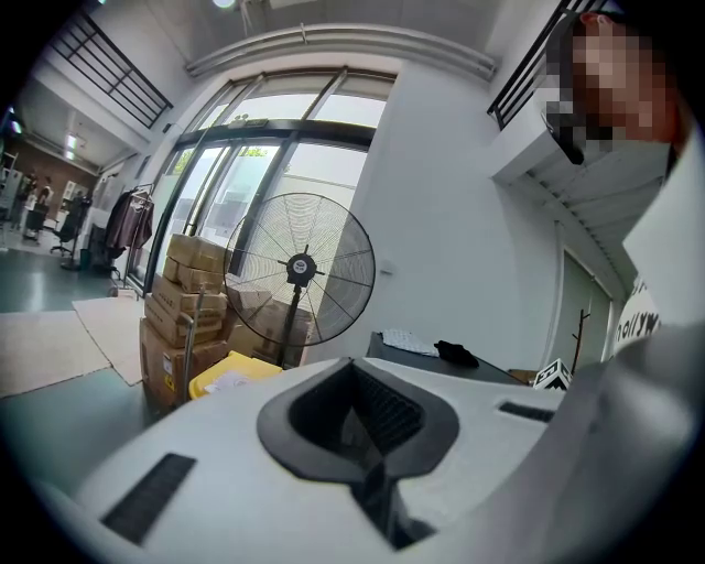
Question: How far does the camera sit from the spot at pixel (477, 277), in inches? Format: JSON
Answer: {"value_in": 44.5}

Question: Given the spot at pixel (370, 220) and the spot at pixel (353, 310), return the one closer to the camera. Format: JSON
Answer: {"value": "spot at pixel (353, 310)"}

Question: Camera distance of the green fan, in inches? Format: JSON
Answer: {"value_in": null}

